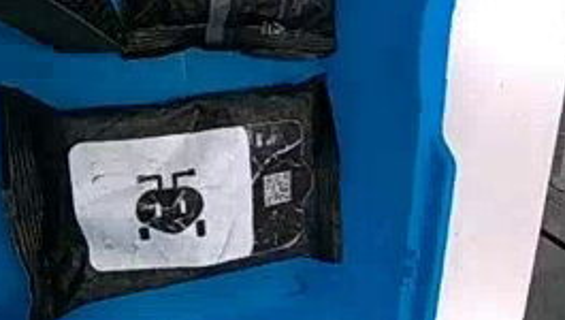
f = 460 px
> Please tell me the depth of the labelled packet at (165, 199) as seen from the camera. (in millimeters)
183
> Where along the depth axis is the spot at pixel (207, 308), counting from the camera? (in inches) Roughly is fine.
9
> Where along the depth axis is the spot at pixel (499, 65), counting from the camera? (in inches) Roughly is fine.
11
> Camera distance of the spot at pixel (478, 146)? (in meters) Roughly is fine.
0.30
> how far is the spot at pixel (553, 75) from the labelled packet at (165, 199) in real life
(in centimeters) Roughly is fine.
28
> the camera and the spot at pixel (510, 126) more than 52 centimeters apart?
No.
